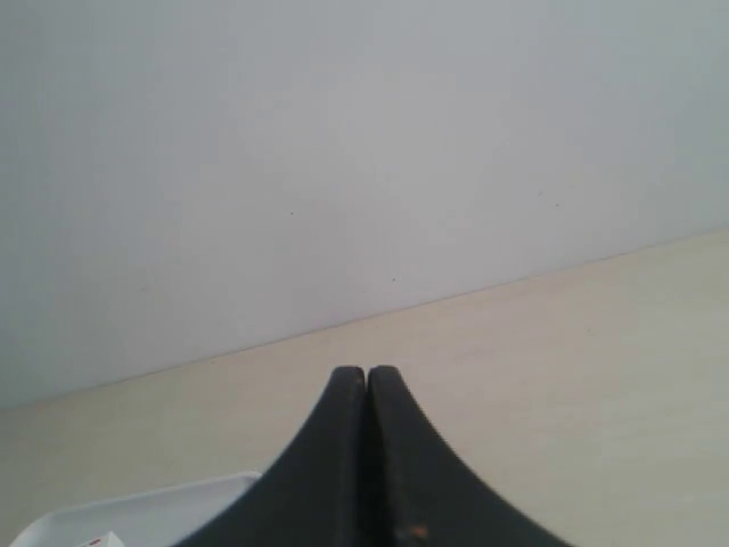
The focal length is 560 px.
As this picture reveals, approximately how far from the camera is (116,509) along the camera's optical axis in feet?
1.714

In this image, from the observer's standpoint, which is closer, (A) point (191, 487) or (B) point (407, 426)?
(B) point (407, 426)

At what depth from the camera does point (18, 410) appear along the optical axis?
831mm

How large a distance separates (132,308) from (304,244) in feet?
0.843

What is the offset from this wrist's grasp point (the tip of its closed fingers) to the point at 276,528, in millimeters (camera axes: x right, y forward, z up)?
(-9, -57, 1)

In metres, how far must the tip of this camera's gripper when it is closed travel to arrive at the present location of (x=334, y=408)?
0.025

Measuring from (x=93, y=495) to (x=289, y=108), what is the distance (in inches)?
17.28

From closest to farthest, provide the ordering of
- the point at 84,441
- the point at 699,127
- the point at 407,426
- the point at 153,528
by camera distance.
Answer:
the point at 407,426 → the point at 153,528 → the point at 699,127 → the point at 84,441

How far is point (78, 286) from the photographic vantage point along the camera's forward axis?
2.419 ft

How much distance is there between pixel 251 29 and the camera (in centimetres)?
57.1

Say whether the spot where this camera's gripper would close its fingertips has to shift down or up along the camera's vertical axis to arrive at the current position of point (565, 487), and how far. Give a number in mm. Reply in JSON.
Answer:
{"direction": "down", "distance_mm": 125}

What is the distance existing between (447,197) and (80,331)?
527mm

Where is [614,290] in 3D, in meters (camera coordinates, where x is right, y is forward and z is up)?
(0.256, 0.576, -0.039)

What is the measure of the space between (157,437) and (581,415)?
1.454ft

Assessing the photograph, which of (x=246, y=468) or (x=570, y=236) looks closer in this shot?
(x=246, y=468)

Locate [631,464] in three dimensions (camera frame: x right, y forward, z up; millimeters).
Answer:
(178, 376, -141)

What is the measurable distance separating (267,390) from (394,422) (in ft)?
1.859

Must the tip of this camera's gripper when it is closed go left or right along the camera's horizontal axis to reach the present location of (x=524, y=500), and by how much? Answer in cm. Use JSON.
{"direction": "right", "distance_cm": 10.9}

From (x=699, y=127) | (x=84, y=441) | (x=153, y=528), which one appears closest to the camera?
(x=153, y=528)

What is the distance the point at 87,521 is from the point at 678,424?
507mm

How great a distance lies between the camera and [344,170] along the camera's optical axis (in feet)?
2.054

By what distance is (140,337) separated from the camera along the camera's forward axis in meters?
0.763

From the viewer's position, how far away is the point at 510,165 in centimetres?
60.3

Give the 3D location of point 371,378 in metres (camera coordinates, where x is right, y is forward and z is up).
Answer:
(0.002, 0.109, -0.025)

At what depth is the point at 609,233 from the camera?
2.048 ft

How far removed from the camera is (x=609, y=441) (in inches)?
15.74
